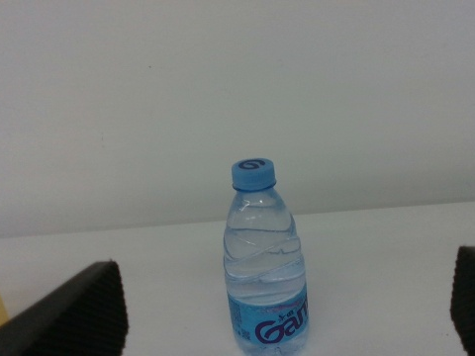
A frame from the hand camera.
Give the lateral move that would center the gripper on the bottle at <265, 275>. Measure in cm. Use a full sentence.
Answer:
Compared with the fingertips, the bottle at <265, 275> sits off to the side by 1.1 centimetres left.
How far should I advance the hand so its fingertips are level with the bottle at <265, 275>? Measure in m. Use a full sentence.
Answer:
The gripper's remaining advance to be level with the bottle at <265, 275> is 0.179 metres.
